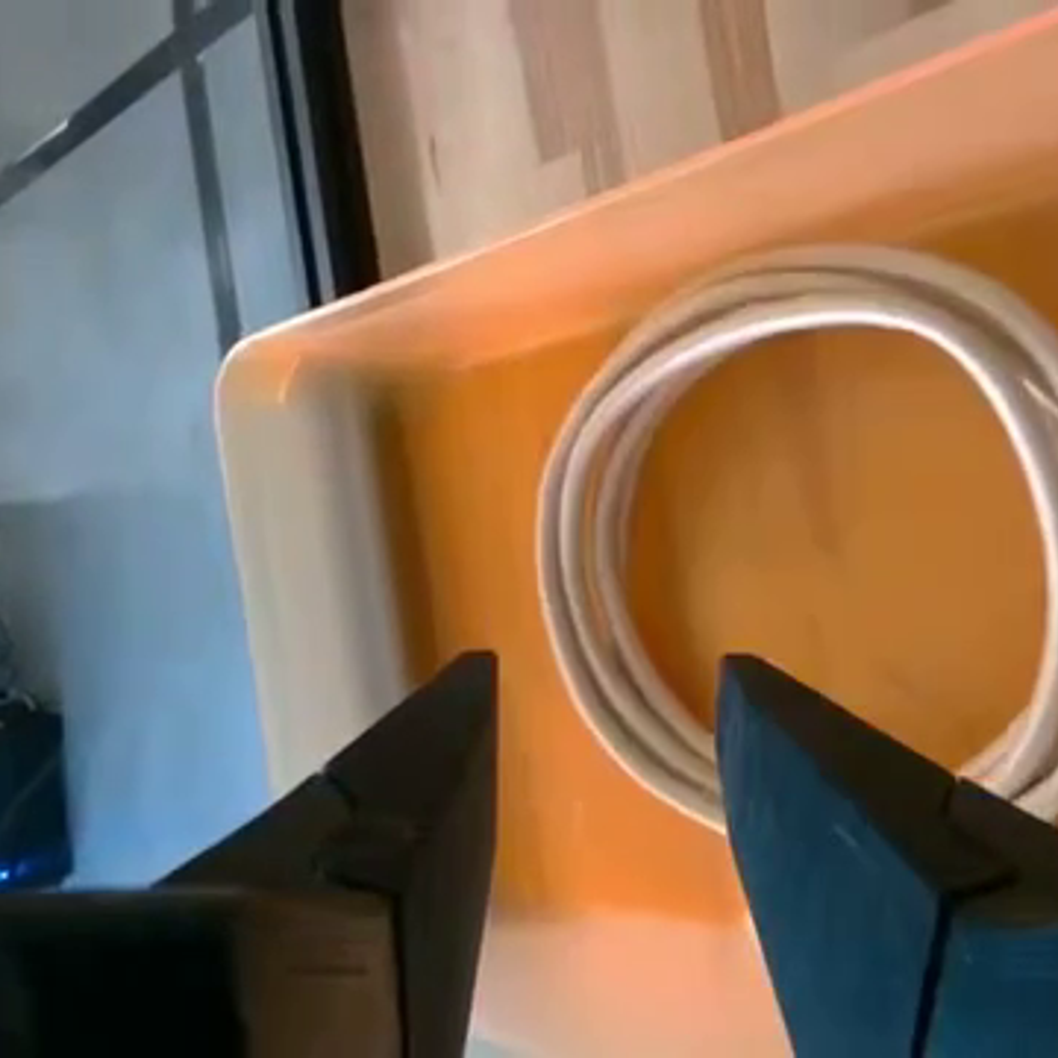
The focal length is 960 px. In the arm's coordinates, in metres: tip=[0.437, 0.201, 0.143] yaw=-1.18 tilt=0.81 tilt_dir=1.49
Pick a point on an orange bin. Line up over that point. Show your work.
Orange bin: pixel (333, 559)
Going straight down, the gripper lands at: (990, 622)
Offset right in the picture ≈ -0.168 m
Offset up in the picture ≈ 0.010 m
Picture right, in the arm's axes = (cos(yaw), sin(yaw)) = (cos(-1.18), sin(-1.18)) = (0.381, -0.925)
Picture up, in the arm's axes = (-sin(yaw), cos(yaw)) = (0.925, 0.381)
Move = offset right × picture right + offset up × picture up = -0.168 × (0.381, -0.925) + 0.010 × (0.925, 0.381) = (-0.055, 0.159) m
Target = tip + move = (0.437, 0.201) + (-0.055, 0.159) = (0.382, 0.360) m
Length of the move = √((-0.055)² + 0.159²) = 0.168 m
Lined up already (within 0.02 m)? 0.168 ≥ 0.02, so no
